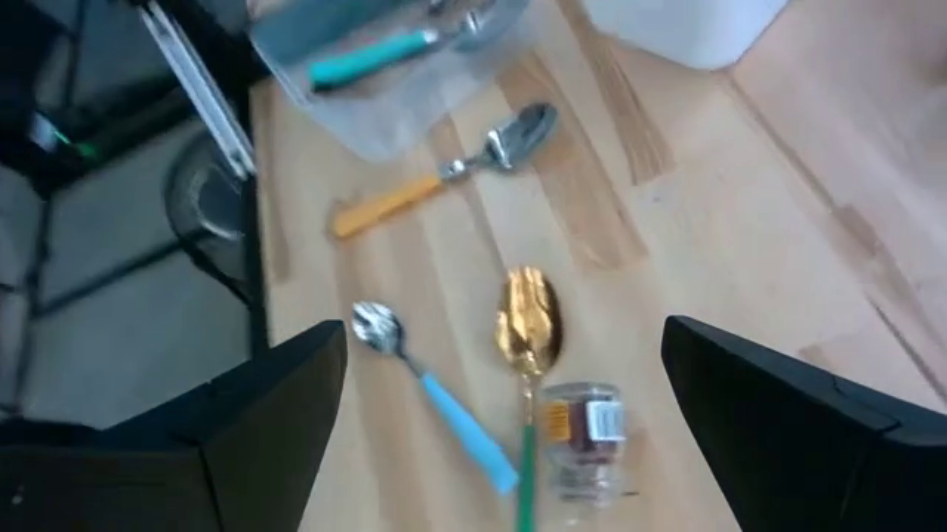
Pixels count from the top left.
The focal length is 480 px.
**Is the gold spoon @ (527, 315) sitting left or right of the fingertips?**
right

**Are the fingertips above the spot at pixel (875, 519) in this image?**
Yes.

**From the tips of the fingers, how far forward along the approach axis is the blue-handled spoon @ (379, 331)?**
That'd be 18.9 cm.

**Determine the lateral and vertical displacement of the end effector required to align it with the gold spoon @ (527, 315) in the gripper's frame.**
To line the gripper up with the gold spoon @ (527, 315) in its own frame, it should move 2.2 cm right and 7.1 cm down.

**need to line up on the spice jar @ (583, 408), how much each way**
Just 4.5 cm right and 9.5 cm down.

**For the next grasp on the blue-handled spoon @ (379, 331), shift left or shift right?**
I'm going with left.

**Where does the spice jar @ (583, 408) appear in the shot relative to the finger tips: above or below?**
In the shot, the spice jar @ (583, 408) is below the finger tips.

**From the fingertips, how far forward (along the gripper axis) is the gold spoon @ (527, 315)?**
Looks like 15.5 cm.

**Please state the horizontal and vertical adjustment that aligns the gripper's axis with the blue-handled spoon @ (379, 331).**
It's 7.2 cm left and 10.1 cm down in the gripper's frame.

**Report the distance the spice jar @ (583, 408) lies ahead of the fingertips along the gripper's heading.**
About 10.1 cm, forward only.

